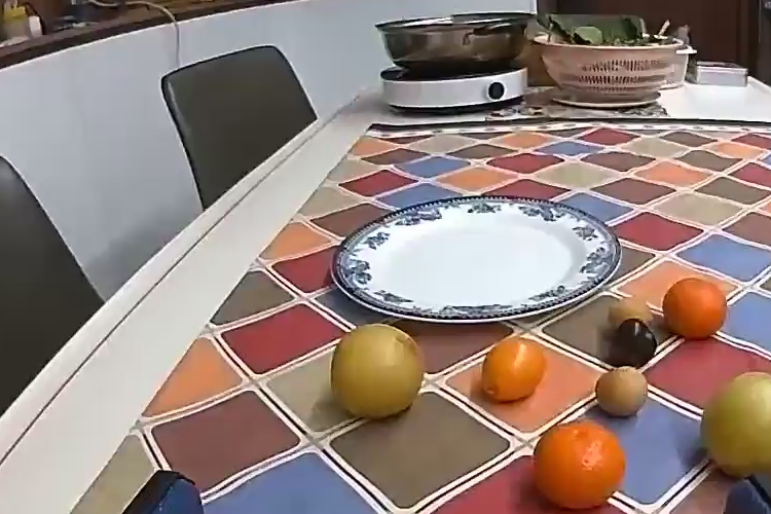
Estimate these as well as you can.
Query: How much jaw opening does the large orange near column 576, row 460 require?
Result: Looks like 38 mm.
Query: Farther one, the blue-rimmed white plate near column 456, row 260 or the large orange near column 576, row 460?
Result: The blue-rimmed white plate is the farther one.
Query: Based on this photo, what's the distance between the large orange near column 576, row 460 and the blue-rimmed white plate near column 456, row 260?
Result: approx 259 mm
